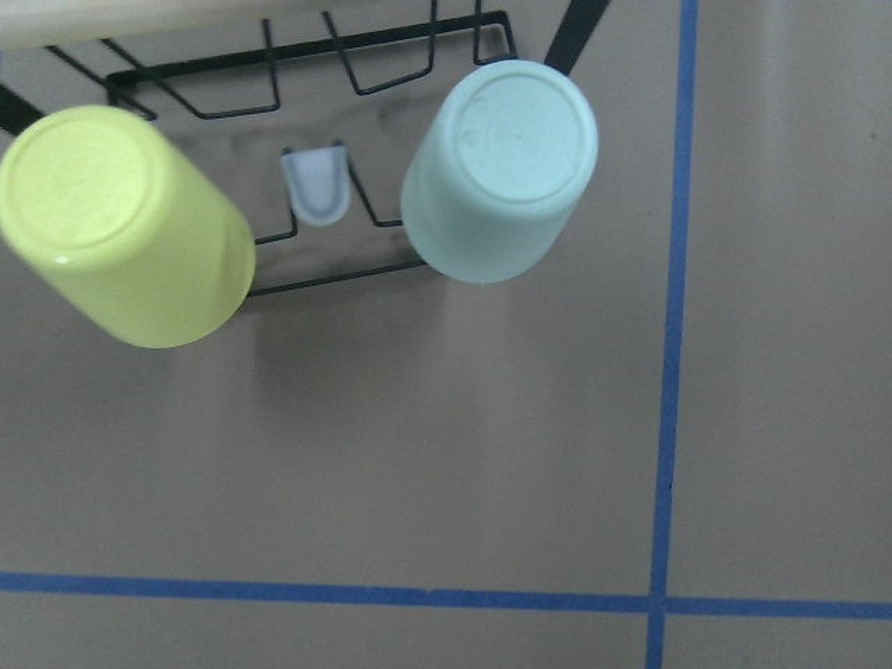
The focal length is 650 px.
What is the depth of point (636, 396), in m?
0.362
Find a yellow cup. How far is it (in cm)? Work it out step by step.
Location: (109, 212)
Endpoints: (62, 293), (187, 159)
Size in pixels = √((187 - 62)² + (293 - 159)²) = 183 px
Real size ≈ 5.9 cm
Depth = focal length · real size / size in pixels = 650 · 5.9 / 183 = 21.0 cm
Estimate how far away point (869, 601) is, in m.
0.367
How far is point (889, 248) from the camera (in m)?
0.367
